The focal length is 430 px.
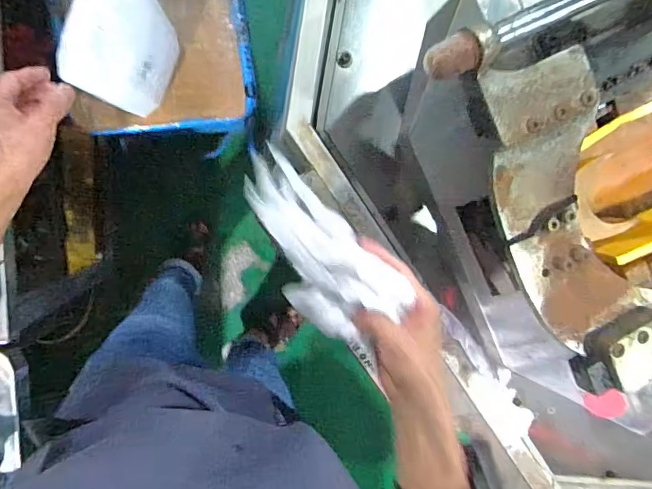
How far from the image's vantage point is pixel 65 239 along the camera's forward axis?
116.0 cm

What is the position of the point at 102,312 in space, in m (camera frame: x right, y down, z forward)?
(-0.640, 0.194, 1.213)

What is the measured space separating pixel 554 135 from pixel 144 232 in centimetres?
113.3

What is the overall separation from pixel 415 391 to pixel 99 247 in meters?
1.098

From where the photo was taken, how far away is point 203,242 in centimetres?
134.2

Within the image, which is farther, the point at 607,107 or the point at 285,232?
the point at 607,107

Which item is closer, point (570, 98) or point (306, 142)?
point (570, 98)

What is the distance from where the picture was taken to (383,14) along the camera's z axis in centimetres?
64.8

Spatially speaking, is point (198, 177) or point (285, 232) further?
point (198, 177)

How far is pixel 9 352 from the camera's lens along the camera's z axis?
0.640 m

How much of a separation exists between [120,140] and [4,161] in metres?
0.883

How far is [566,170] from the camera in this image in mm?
437

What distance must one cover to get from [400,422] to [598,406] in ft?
0.876

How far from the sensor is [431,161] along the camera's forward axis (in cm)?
50.0

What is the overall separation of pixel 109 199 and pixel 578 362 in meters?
1.172

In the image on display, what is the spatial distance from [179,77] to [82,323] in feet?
2.496

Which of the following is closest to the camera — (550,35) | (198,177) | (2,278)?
(550,35)

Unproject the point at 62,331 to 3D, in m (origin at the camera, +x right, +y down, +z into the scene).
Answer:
(-0.718, 0.236, 1.150)

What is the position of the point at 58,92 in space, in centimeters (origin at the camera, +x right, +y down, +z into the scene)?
(-27.2, -15.5, 42.1)

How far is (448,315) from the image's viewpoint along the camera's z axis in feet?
2.202

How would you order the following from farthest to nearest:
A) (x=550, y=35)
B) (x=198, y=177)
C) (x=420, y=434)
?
1. (x=198, y=177)
2. (x=550, y=35)
3. (x=420, y=434)

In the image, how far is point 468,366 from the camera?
2.129 feet

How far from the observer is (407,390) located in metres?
0.381
